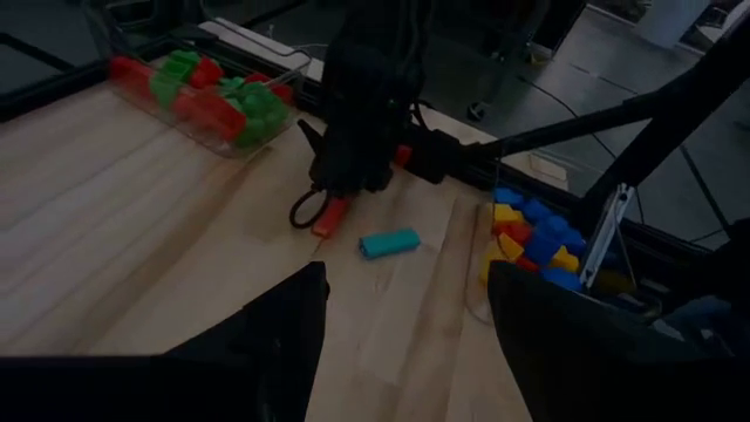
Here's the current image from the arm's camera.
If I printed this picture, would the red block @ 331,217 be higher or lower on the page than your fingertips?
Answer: higher
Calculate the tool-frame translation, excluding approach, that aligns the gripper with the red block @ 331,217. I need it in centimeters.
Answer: left 6.8 cm / down 10.6 cm
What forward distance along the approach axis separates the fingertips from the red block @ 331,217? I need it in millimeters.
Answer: around 337 mm
